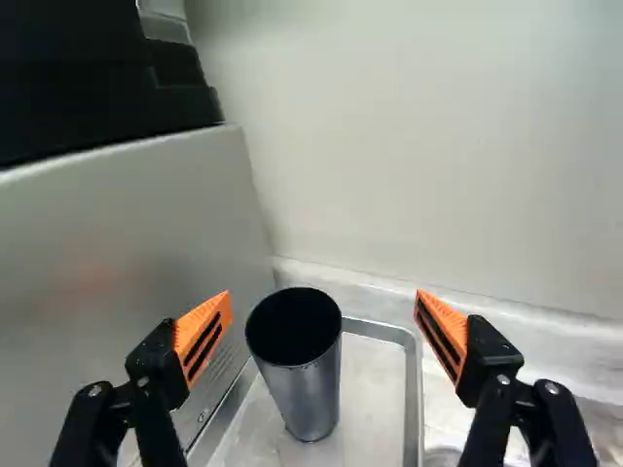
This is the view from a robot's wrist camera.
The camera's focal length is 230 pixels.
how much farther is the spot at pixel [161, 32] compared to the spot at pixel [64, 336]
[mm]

52 millimeters

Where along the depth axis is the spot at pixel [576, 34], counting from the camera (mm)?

179 millimeters

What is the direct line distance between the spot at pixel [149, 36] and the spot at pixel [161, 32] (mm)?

16 millimeters

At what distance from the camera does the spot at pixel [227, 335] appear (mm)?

280 millimeters

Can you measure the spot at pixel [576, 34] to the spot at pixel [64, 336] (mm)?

435 millimeters

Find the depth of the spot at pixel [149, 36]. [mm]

179 millimeters

